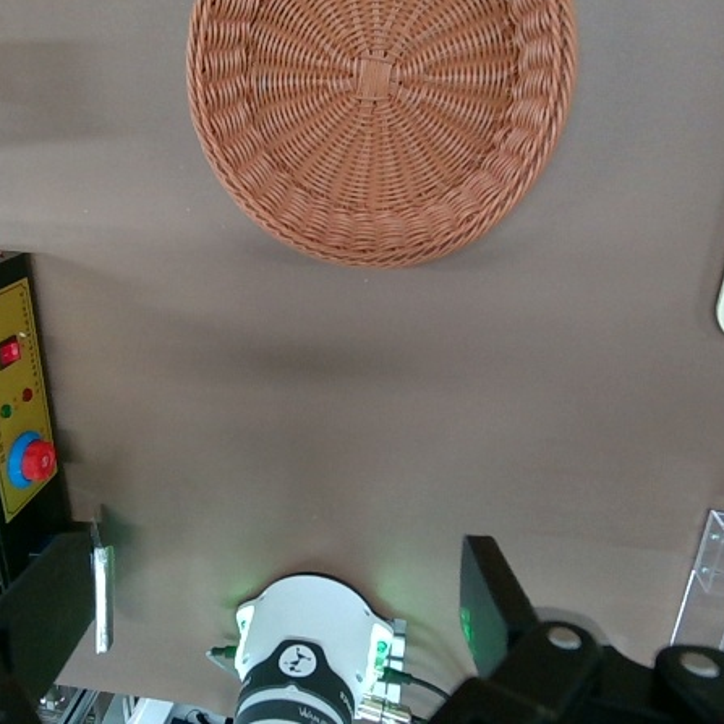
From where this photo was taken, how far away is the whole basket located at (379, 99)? Around 514 millimeters.
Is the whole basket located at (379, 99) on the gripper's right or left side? Going by the photo, right.
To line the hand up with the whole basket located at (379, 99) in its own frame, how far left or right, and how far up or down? Move the gripper 57 millimeters to the right and 191 millimeters up.
